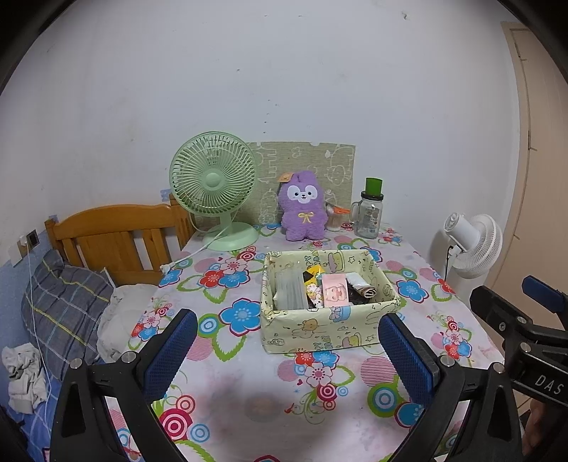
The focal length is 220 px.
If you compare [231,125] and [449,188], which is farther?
[449,188]

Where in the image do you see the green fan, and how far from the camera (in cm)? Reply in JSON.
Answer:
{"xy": [213, 185], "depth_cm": 46.4}

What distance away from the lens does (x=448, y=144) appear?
0.635m

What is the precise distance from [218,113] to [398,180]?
667 millimetres

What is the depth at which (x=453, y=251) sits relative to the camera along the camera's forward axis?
69.0 centimetres

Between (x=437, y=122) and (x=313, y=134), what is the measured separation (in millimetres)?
521

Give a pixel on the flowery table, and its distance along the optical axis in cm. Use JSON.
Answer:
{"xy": [249, 409], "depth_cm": 22.7}

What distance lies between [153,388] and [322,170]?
0.722 meters

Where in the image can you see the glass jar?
(368, 215)

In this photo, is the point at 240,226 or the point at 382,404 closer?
the point at 382,404

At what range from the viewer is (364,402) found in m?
0.228

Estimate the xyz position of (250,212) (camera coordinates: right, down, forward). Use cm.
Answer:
(-12.5, -12.4, 74.0)

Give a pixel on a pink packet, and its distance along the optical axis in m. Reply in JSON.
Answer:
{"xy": [336, 291], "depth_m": 0.325}

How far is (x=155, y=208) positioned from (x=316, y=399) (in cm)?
73.7

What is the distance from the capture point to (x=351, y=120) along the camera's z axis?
1.990ft

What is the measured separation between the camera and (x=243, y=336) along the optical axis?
340 mm

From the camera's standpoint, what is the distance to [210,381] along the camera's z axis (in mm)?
260

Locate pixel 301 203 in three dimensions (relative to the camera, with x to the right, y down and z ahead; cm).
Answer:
(4.2, -13.0, 62.3)

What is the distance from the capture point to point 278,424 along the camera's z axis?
0.685 feet

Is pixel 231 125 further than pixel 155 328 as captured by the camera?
Yes

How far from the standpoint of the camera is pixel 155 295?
1.373 ft

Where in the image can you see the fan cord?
[192,254]

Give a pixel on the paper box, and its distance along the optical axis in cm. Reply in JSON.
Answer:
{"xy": [328, 332], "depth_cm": 28.0}
